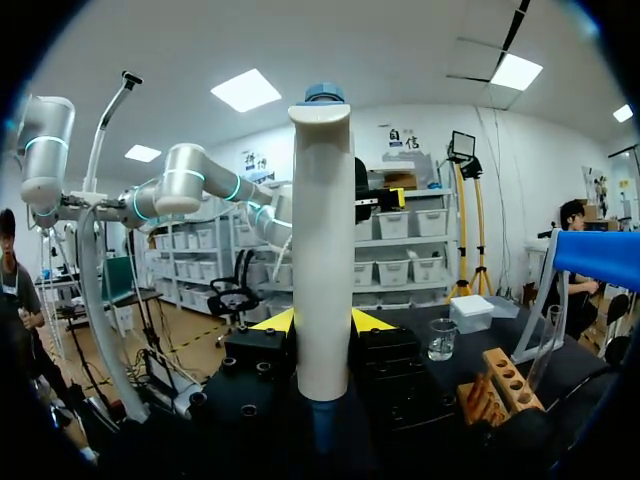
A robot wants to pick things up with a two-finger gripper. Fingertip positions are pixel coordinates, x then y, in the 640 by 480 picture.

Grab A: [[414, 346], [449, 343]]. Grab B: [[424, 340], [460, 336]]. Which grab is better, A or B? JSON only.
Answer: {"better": "B", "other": "finger_hits_object"}

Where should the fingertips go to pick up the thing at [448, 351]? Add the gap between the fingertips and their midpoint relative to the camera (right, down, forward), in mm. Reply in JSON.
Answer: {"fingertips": [[423, 336], [460, 337]], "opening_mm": 85, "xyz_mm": [255, 225, 365]}

